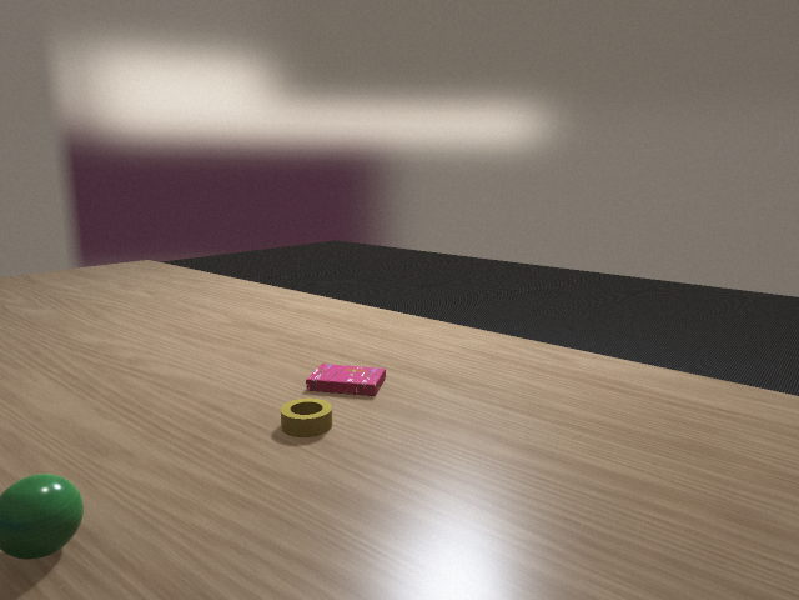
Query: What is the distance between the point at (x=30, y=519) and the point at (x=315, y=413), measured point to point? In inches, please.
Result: 10.7
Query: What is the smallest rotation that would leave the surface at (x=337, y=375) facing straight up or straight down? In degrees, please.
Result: 1
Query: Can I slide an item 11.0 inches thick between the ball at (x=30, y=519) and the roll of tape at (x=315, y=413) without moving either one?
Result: no
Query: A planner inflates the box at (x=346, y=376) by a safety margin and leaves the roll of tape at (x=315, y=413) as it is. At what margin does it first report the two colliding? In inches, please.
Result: 2.5
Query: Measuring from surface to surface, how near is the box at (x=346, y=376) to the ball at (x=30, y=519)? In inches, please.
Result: 11.4
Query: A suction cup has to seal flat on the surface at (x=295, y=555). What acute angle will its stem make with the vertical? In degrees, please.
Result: 0
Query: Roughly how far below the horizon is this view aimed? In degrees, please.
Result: 13
